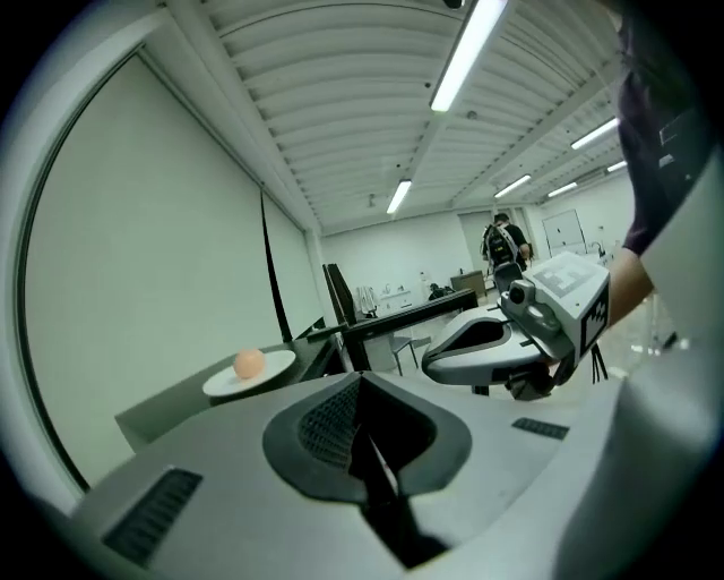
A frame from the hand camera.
Which of the egg at (249, 364) and pixel (302, 325) is at the greater distance from the camera?
=> pixel (302, 325)
Need depth of pixel (207, 282) from the camera. (in metres)
=> 0.81
By how much does the camera's distance to pixel (391, 231) exceed its distance to pixel (370, 187), in metres?
=> 1.60
